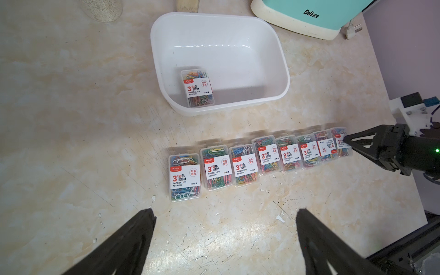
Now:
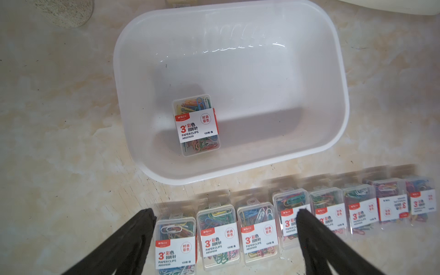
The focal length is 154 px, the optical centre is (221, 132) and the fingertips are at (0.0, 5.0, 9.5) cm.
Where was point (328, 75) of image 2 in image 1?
[276, 61]
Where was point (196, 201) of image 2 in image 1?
[196, 146]
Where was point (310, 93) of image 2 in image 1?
[268, 76]
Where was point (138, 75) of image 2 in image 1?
[158, 52]
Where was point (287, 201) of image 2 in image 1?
[261, 142]
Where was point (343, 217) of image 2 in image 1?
[298, 152]
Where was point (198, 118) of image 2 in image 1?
[199, 82]
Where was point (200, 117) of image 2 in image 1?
[200, 82]
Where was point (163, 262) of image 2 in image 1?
[176, 183]
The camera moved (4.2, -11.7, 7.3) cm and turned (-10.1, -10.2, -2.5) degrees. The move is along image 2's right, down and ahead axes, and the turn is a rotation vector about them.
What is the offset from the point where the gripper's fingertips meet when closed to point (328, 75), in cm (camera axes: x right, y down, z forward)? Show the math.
In image 1: (276, 61)
Lens distortion: small, but non-square pixels can throw off triangulation
Estimated depth ≈ 18.9 cm
Right of the camera ≈ 13.2 cm
Down from the camera ≈ -6.5 cm
From the fingertips = (right, down, depth) - fingertips = (13.2, -6.5, 18.9) - (0.0, 5.0, 9.5) = (13.2, -11.5, 9.4) cm
Between the fingers? no
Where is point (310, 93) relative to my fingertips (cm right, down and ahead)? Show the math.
In image 1: (268, 76)
Lens distortion: small
Without the rotation = (268, 76) rotated by (10.1, 10.2, 2.5) degrees = (310, 40)
Shift in y = 40 - 93 = -53 px
Pixels from centre = 40 - 132 = -92 px
Depth = (focal length × move down - pixels from centre × move ahead) / shift = (154 × (-11.7) - (-92) × 7.3) / (-53) = (-1801.8 - (-671.6)) / (-53) = -1130.2 / (-53) = 21.3 cm
Right of the camera ≈ 12.3 cm
Down from the camera ≈ -5.1 cm
From the fingertips = (right, down, depth) - fingertips = (12.3, -5.1, 21.3) - (0.0, 5.0, 9.5) = (12.3, -10.1, 11.8) cm
Between the fingers? no
